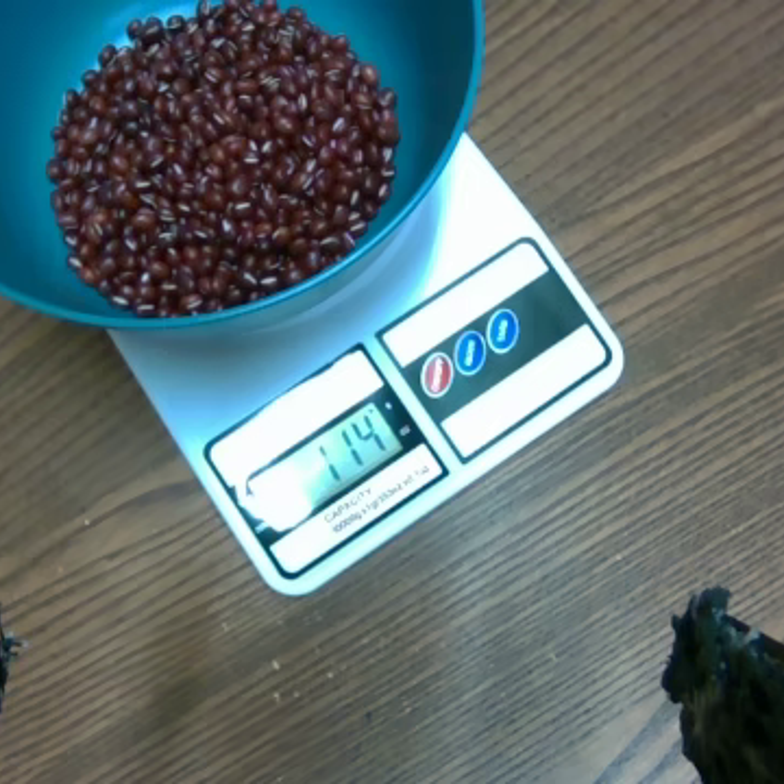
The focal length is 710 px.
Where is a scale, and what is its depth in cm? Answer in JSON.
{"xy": [343, 412], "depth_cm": 24.9}
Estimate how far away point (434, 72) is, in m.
0.22
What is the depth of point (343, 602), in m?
0.26
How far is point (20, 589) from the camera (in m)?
0.26
